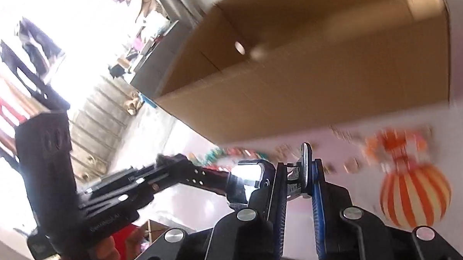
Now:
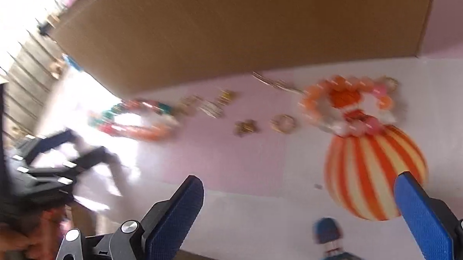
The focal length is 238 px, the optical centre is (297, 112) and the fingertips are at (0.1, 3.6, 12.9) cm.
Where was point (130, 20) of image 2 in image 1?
[233, 98]
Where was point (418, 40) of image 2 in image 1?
[447, 90]
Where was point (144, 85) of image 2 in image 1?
[242, 136]
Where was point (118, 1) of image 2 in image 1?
[224, 88]
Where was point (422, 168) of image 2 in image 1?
[448, 195]
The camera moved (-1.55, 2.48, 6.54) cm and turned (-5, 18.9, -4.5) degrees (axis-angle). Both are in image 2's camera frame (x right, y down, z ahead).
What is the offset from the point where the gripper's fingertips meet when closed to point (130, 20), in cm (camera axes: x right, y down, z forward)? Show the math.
Same point in image 1: (233, 98)
Lens distortion: too large to triangulate
Estimated depth ≈ 13.3 cm
Right of the camera ≈ -12.3 cm
Down from the camera ≈ -6.8 cm
Offset = (right, down, depth) − fingertips = (-12.3, -6.8, 13.3) − (0.1, 3.6, 12.9) = (-12.4, -10.4, 0.4) cm
If I closed now, would that point be between the fingertips? no
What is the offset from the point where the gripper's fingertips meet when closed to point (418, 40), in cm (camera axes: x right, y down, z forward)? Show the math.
Same point in image 1: (447, 90)
Lens distortion: too large to triangulate
Estimated depth ≈ 15.7 cm
Right of the camera ≈ 9.1 cm
Down from the camera ≈ -5.4 cm
Offset = (right, down, depth) − fingertips = (9.1, -5.4, 15.7) − (0.1, 3.6, 12.9) = (9.0, -9.0, 2.8) cm
If I closed now, would that point be between the fingertips? no
